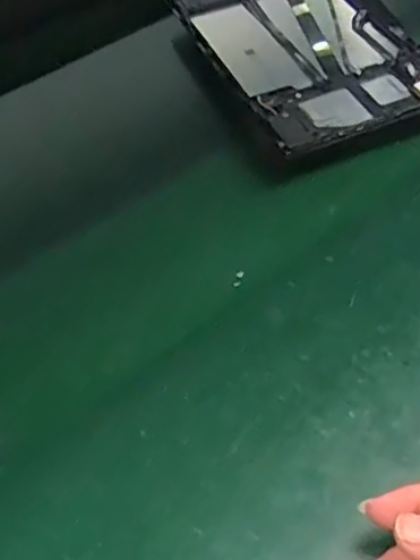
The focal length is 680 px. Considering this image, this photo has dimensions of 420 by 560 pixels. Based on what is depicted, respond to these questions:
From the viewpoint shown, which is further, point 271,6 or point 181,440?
point 271,6

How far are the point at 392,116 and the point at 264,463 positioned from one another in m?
0.265

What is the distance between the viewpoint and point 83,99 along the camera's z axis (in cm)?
71.9

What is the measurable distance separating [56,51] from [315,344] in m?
0.474

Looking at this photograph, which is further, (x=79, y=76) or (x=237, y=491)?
(x=79, y=76)

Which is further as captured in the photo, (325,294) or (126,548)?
(325,294)

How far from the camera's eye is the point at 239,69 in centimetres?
52.0

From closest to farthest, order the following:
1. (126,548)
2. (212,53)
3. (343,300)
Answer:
(126,548) → (343,300) → (212,53)

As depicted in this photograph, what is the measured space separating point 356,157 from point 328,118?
38 mm

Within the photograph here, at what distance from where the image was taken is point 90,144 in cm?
74.6

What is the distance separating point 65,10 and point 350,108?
0.340 metres

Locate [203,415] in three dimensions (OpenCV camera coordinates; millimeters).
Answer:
(-3, 70, 358)

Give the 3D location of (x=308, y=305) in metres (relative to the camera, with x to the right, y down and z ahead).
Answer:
(0.057, 0.015, 0.391)

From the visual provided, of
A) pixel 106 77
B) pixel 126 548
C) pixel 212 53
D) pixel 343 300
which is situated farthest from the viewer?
pixel 106 77

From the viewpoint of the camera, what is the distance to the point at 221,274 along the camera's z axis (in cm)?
42.9

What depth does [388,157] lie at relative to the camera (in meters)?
0.453

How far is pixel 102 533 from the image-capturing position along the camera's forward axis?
327mm

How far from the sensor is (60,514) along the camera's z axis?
0.335 meters

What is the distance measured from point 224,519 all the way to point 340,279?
0.154 m

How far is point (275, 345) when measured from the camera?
14.83 inches

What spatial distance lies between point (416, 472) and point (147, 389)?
0.480 feet

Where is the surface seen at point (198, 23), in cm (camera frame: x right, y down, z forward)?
(-1.0, -21.5, 55.9)

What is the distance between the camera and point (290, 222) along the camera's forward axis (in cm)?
43.1
